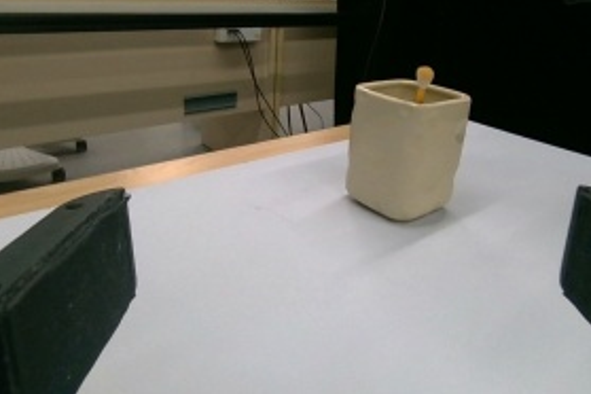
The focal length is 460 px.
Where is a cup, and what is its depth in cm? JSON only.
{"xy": [407, 134], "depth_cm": 36.7}
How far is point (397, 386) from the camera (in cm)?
24.0
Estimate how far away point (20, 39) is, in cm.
122.8
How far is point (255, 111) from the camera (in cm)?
179.2
